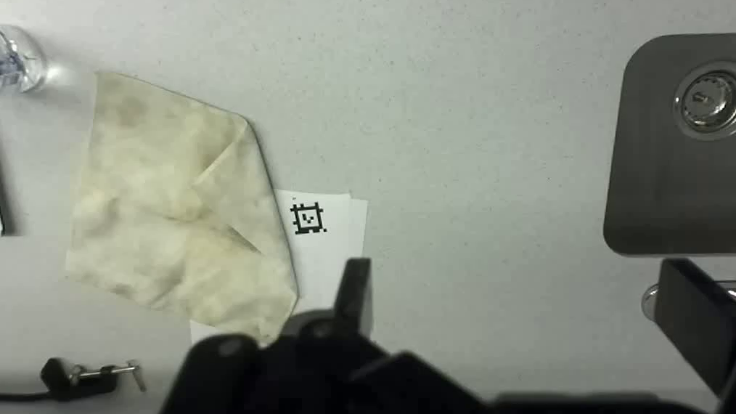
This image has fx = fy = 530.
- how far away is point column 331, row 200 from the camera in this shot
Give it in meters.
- Depth: 0.655 meters.
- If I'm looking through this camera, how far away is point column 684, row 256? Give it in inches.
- Point column 684, row 256 sits about 26.1 inches away.
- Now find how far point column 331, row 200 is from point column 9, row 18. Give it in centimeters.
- About 39.7 centimeters.
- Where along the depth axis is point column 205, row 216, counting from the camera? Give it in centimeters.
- 67.8 centimeters or so.
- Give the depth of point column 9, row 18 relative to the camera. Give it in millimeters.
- Maybe 607 millimeters.
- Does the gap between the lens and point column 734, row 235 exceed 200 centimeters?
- No.
